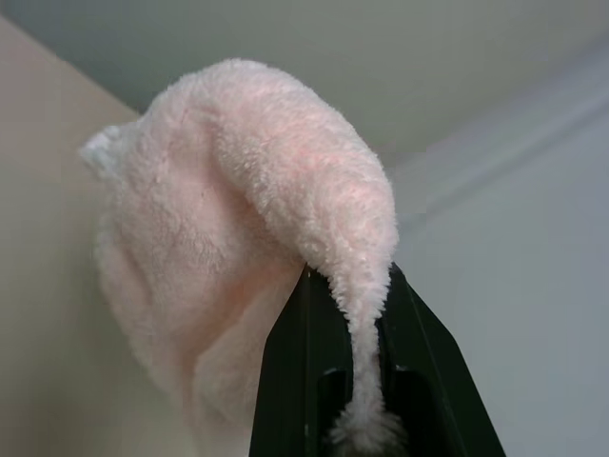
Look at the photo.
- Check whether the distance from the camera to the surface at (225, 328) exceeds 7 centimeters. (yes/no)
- Yes
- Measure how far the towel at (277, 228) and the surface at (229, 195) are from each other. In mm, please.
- 22 millimeters
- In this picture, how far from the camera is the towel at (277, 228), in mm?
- 87 millimeters
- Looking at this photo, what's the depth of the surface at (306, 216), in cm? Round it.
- 8 centimeters
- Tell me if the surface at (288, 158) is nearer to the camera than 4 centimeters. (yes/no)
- No
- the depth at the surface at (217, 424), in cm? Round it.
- 10 centimeters
